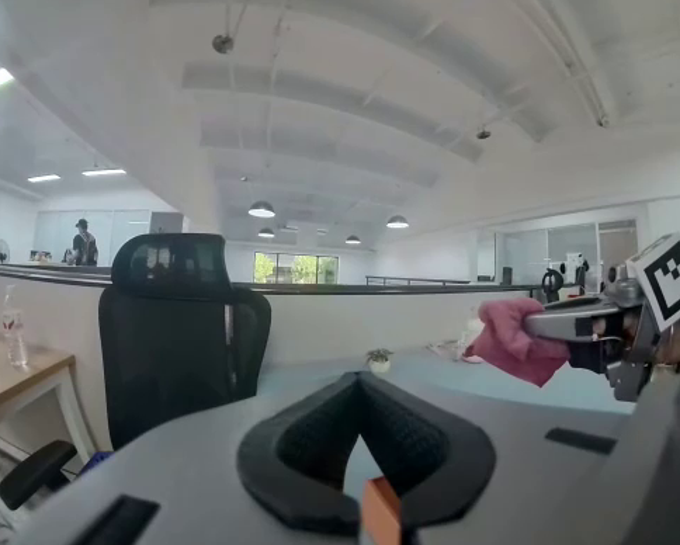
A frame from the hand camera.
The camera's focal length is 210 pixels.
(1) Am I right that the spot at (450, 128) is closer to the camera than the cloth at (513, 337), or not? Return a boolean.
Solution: False
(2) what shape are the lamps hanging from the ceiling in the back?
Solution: rounded domes
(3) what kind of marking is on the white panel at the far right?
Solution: a black and white square marker pattern
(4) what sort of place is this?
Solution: it's a bright, open office-like room with white walls and a high ceiling.
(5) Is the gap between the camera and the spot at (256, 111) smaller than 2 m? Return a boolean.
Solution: False
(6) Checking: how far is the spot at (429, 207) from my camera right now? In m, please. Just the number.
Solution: 4.74
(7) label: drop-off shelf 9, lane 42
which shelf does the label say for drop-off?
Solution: shelf 9
